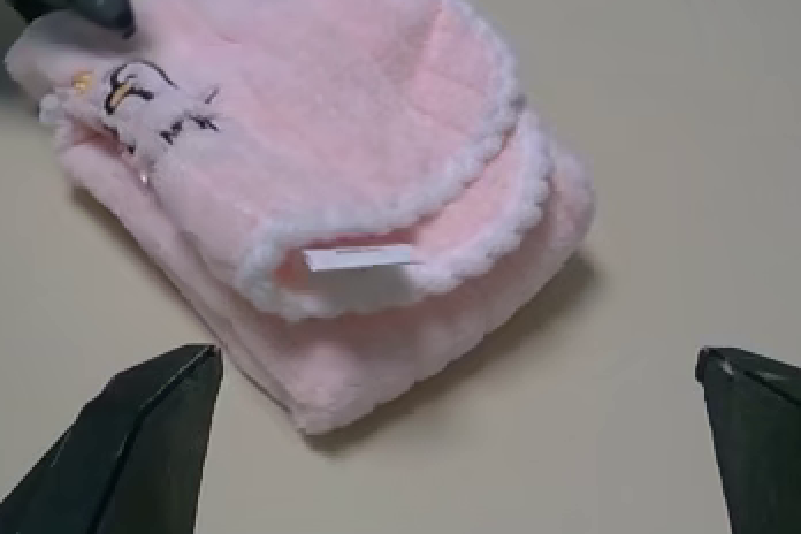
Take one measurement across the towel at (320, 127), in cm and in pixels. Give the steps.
Actual span ≈ 12.0 cm
Endpoints: (162, 268), (464, 1)
Span in the image = √((464 − 162)² + (268 − 1)²) = 403 px
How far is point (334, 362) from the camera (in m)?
0.228
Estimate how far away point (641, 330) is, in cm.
26.5
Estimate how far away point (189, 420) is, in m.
0.115
